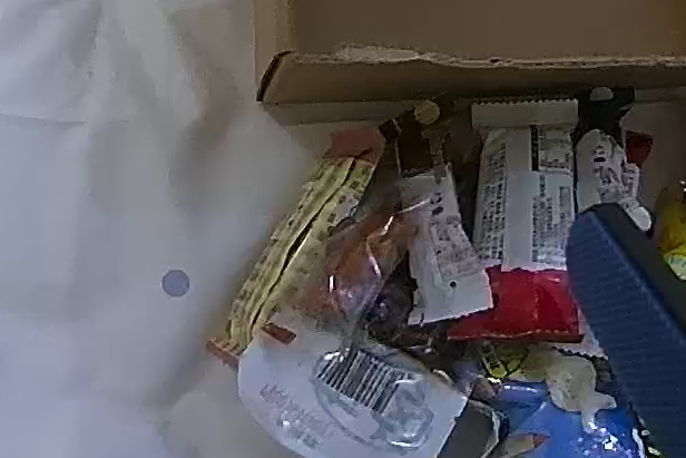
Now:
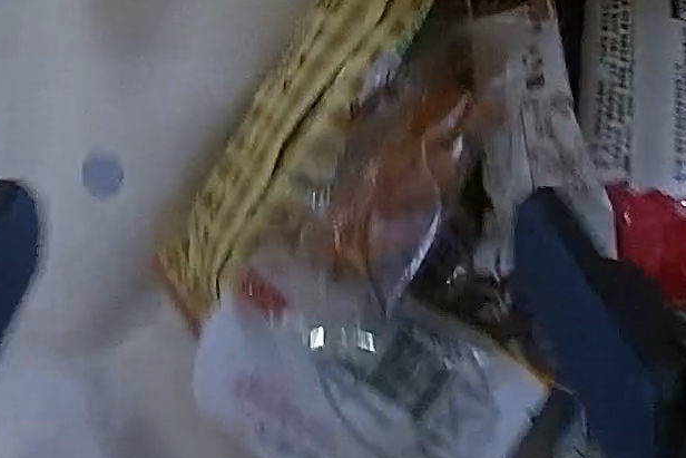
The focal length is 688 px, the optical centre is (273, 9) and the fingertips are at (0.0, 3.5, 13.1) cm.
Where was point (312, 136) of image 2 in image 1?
[305, 245]
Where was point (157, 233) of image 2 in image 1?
[210, 322]
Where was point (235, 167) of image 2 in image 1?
[260, 273]
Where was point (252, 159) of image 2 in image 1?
[270, 266]
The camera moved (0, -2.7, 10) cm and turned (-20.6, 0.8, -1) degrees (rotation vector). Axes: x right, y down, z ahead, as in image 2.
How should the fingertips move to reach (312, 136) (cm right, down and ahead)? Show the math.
In image 1: (305, 245)
Lens distortion: too large to triangulate
Depth by eye ≈ 12.9 cm
Right of the camera = (x - centre x) × depth / focal length = (312 - 273) × 12.9 / 688 = 0.7 cm
Down from the camera = (y - centre y) × depth / focal length = (136 - 9) × 12.9 / 688 = 2.4 cm
From the fingertips = (right, down, depth) - fingertips = (0.7, 2.4, 12.9) - (0.0, 3.5, 13.1) = (0.7, -1.1, -0.2) cm
If I closed now, would that point be between the fingertips? maybe
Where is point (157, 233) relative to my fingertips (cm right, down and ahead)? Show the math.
In image 1: (210, 322)
Lens distortion: too large to triangulate
Depth by eye ≈ 14.7 cm
Right of the camera ≈ -2.6 cm
Down from the camera ≈ 5.0 cm
From the fingertips = (right, down, depth) - fingertips = (-2.6, 5.0, 14.7) - (0.0, 3.5, 13.1) = (-2.6, 1.5, 1.6) cm
If I closed now, would that point be between the fingertips? no
